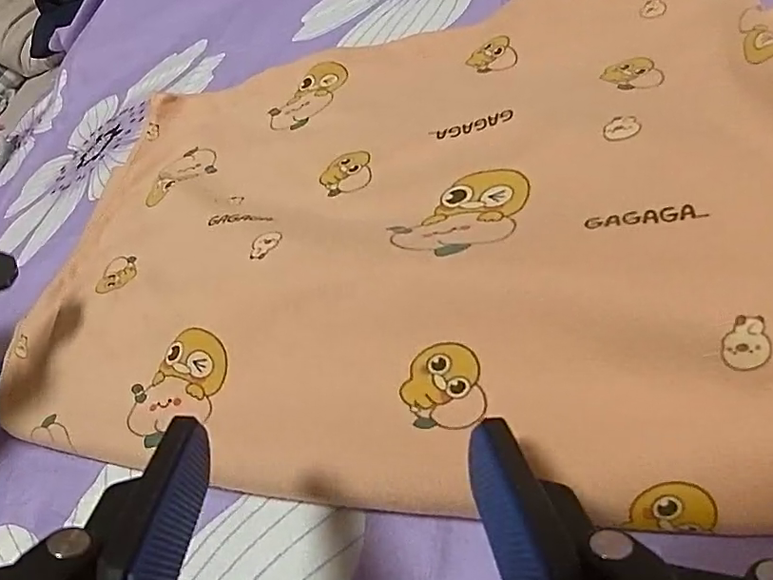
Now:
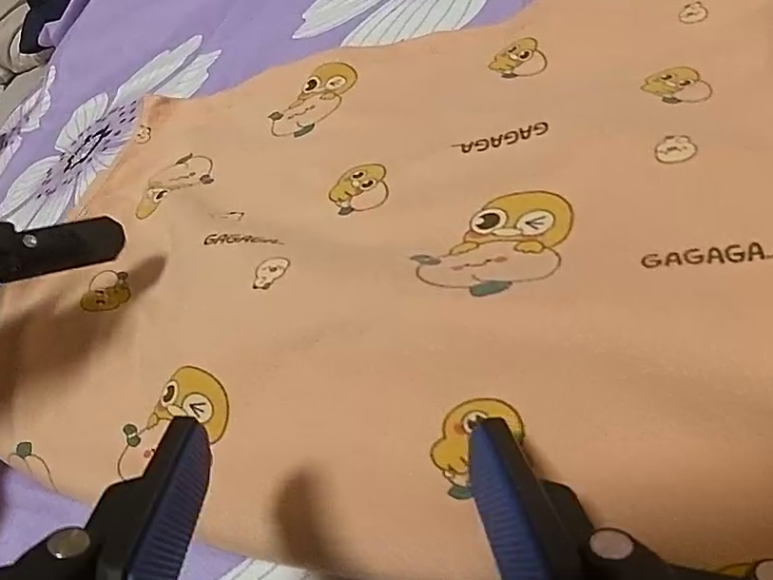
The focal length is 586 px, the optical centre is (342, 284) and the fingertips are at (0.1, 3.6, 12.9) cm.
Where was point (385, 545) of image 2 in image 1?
[362, 475]
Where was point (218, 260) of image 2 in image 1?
[219, 237]
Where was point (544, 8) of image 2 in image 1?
[518, 8]
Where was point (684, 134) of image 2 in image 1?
[630, 115]
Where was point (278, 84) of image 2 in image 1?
[277, 82]
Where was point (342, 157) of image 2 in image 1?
[332, 146]
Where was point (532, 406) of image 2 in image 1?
[487, 348]
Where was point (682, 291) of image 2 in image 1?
[620, 248]
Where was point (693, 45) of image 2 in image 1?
[651, 37]
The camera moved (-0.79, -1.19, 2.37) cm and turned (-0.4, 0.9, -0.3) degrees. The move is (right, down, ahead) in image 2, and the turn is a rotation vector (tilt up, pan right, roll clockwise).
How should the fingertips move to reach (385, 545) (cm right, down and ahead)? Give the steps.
In image 1: (362, 475)
Lens distortion: too large to triangulate
Depth ≈ 13.0 cm
Right of the camera ≈ 1.0 cm
Down from the camera ≈ 6.2 cm
From the fingertips = (right, down, depth) - fingertips = (1.0, 6.2, 13.0) - (0.1, 3.6, 12.9) = (0.9, 2.6, 0.1) cm
Is that point where the fingertips would close? no
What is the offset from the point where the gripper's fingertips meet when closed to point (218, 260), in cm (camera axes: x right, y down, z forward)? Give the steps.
In image 1: (219, 237)
Lens distortion: small
Without the rotation = (219, 237) rotated by (0.4, -0.9, 0.3) degrees = (210, 232)
Parallax in y = 232 - 260 = -28 px
Pixels from centre = 232 - 284 = -52 px
Depth = (focal length * move down - pixels from centre * move ahead) / parallax = (586 * (-1.19) - (-52) * 2.37) / (-28) = (-697.34 - (-123.24)) / (-28) = -574.1 / (-28) = 20.5 cm
Right of the camera = (x - centre x) * depth / focal length = (218 - 342) * 20.5 / 586 = -4.3 cm
Down from the camera = (y - centre y) * depth / focal length = (260 - 284) * 20.5 / 586 = -0.8 cm
From the fingertips = (right, down, depth) - fingertips = (-4.3, -0.8, 20.5) - (0.1, 3.6, 12.9) = (-4.4, -4.4, 7.6) cm
Is that point where the fingertips would close? no
